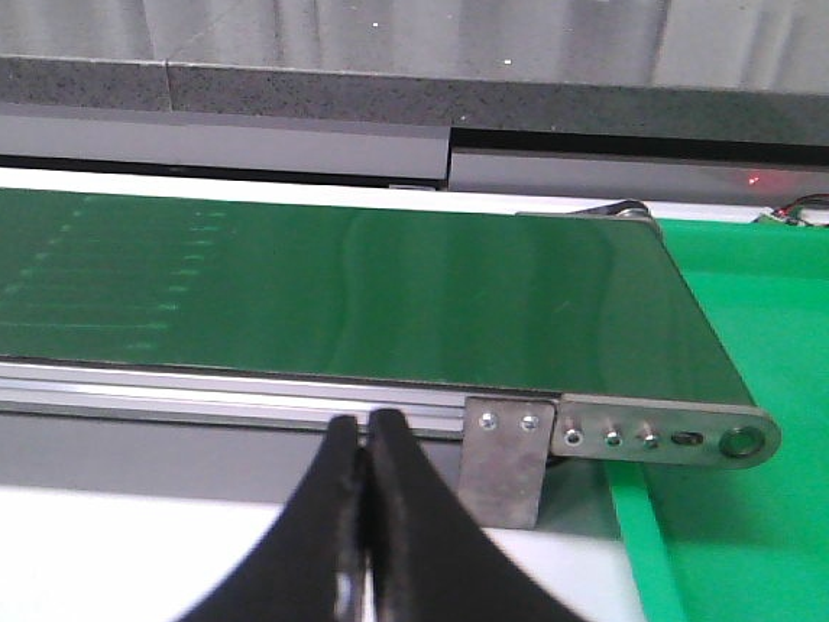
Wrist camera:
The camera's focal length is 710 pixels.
Would the part of the green tray at pixel (728,548) survive a crop that discards the left half of the image?
yes

In the camera image, which side of the metal bracket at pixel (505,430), right or left, is the one nearer the gripper?
left

